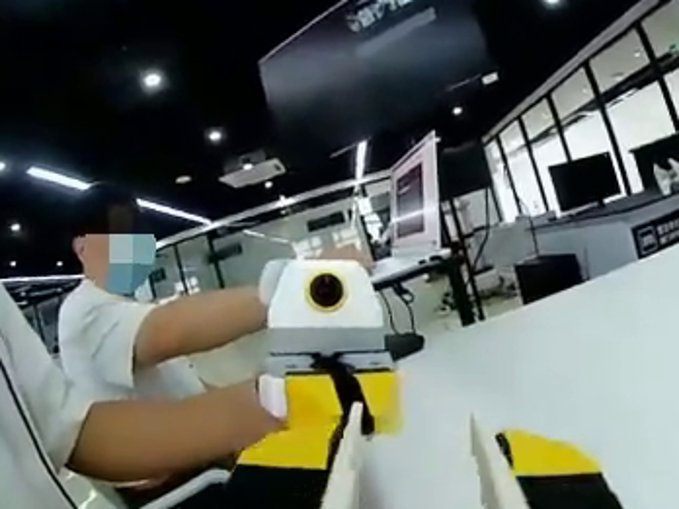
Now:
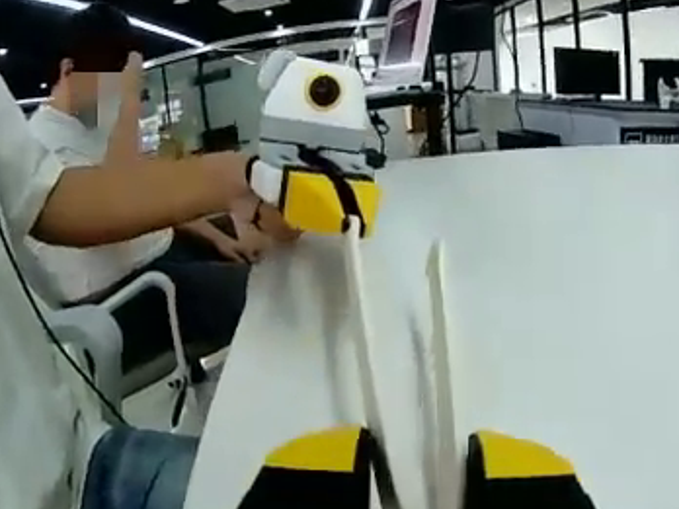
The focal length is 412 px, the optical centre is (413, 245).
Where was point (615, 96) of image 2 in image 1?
[617, 196]
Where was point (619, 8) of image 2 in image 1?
[595, 105]
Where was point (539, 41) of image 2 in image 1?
[531, 161]
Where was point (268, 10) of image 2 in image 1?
[268, 182]
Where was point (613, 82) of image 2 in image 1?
[612, 183]
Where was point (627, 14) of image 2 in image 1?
[604, 108]
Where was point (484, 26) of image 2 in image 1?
[478, 163]
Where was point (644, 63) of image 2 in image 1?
[634, 153]
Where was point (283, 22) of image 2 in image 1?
[285, 192]
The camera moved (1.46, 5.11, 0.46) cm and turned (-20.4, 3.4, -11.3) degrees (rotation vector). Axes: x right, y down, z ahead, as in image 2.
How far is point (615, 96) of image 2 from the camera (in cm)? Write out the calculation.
In image 1: (617, 196)
Lens distortion: too large to triangulate
Estimated depth ≈ 264.2 cm
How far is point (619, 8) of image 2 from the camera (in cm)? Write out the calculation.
In image 1: (595, 105)
Lens distortion: too large to triangulate
Estimated depth ≈ 349.8 cm
